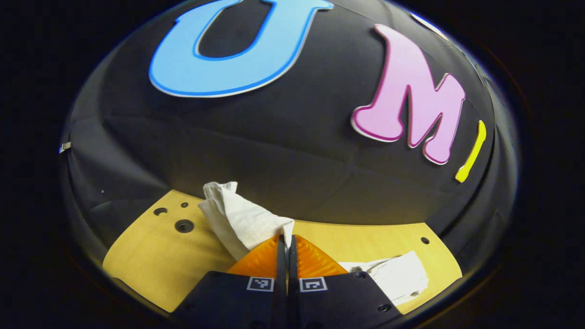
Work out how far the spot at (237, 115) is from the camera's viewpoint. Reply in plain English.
The distance from the camera to the spot at (237, 115) comes out to 226 millimeters.
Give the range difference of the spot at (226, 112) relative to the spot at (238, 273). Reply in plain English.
The front-to-back separation from the spot at (238, 273) back to the spot at (226, 112) is 156 millimeters.
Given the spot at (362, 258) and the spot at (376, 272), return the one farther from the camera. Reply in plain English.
Of the spot at (362, 258) and the spot at (376, 272), the more remote from the camera is the spot at (362, 258).
